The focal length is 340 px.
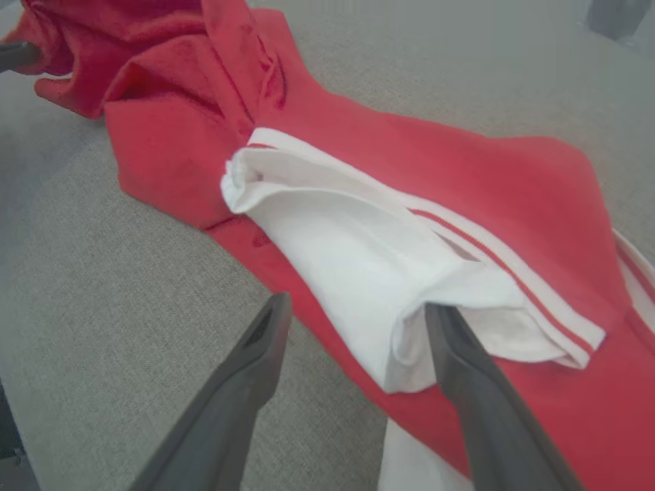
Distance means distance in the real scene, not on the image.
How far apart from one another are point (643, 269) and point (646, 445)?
0.219ft

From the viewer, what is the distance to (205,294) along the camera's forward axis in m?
0.164

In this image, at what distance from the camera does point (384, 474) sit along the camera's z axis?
112 mm

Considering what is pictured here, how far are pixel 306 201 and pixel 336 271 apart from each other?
0.086ft

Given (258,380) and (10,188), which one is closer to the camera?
(258,380)

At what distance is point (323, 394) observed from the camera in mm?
131

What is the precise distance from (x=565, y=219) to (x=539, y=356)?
0.153 ft

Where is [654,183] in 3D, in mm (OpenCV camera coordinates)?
(170, -33, 161)

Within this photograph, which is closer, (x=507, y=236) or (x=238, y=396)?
(x=238, y=396)

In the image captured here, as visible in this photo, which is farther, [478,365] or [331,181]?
[331,181]

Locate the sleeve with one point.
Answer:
[354,260]

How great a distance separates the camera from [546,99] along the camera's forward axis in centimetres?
20.4

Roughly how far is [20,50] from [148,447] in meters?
0.229

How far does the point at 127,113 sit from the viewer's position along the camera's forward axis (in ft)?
0.662

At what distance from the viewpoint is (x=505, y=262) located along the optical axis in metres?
0.109

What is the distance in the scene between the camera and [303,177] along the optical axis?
12.0 centimetres

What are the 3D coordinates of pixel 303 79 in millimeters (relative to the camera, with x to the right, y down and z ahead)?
(-12, -85, 181)

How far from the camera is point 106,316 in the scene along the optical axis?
171 millimetres
